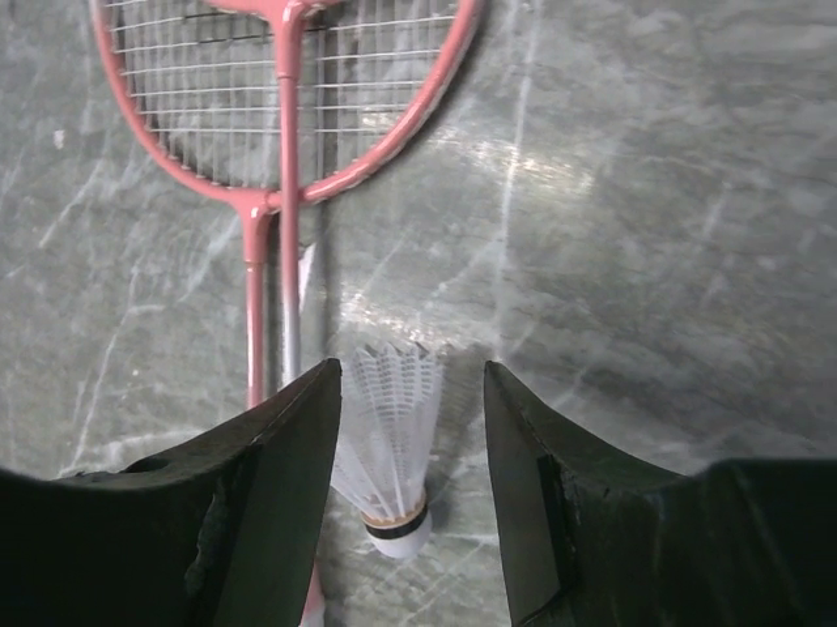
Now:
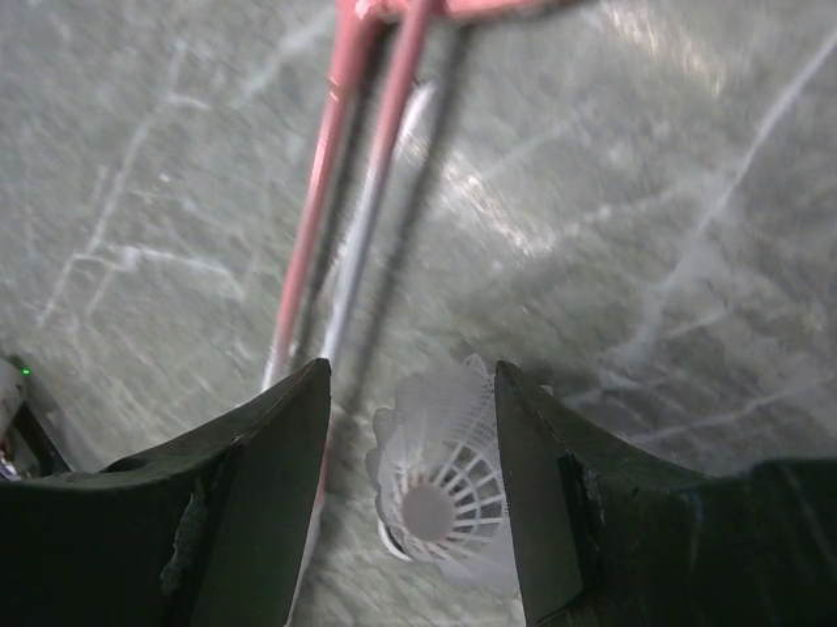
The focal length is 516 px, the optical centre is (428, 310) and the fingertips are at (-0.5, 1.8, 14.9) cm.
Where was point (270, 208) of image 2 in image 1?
[223, 366]
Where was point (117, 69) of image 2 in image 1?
[85, 303]
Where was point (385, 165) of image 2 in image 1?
[294, 302]
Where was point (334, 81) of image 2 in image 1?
[248, 260]
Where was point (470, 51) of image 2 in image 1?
[330, 217]
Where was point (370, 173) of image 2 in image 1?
[286, 310]
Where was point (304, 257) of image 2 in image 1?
[257, 391]
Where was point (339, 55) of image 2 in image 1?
[247, 243]
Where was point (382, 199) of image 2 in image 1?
[299, 326]
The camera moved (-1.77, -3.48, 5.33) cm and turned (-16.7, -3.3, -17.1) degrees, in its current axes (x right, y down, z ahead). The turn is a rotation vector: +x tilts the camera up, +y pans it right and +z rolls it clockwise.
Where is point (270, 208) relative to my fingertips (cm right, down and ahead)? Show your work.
Same point in image 1: (223, 366)
Lens distortion: small
With the camera's turn undone = (223, 366) rotated by (16.7, 3.3, 17.1) degrees = (266, 157)
Parallax in y = 157 − 208 = -51 px
Pixels from centre = 157 − 310 = -153 px
Depth = (focal length × move down − pixels from centre × move ahead) ÷ parallax = (516 × (-3.48) − (-153) × 5.33) ÷ (-51) = (-1795.68 − (-815.49)) ÷ (-51) = -980.19 ÷ (-51) = 19.2 cm
Right of the camera = (x − centre x) × depth ÷ focal length = (270 − 428) × 19.2 ÷ 516 = -5.9 cm
Down from the camera = (y − centre y) × depth ÷ focal length = (208 − 310) × 19.2 ÷ 516 = -3.8 cm
Offset = (right, down, depth) − fingertips = (-5.9, -3.8, 19.2) − (-0.5, 1.8, 14.9) = (-5.4, -5.6, 4.3) cm
Would closing now pinch that exact spot? no
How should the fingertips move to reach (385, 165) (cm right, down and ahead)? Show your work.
Same point in image 1: (294, 302)
Lens distortion: small
With the camera's turn undone = (294, 302) rotated by (16.7, 3.3, 17.1) degrees = (350, 112)
Parallax in y = 112 − 165 = -53 px
Pixels from centre = 112 − 310 = -198 px
Depth = (focal length × move down − pixels from centre × move ahead) ÷ parallax = (516 × (-3.48) − (-198) × 5.33) ÷ (-53) = (-1795.68 − (-1055.34)) ÷ (-53) = -740.34 ÷ (-53) = 14.0 cm
Right of the camera = (x − centre x) × depth ÷ focal length = (385 − 428) × 14.0 ÷ 516 = -1.2 cm
Down from the camera = (y − centre y) × depth ÷ focal length = (165 − 310) × 14.0 ÷ 516 = -3.9 cm
Offset = (right, down, depth) − fingertips = (-1.2, -3.9, 14.0) − (-0.5, 1.8, 14.9) = (-0.7, -5.7, -0.9) cm
Would closing now pinch that exact spot? no
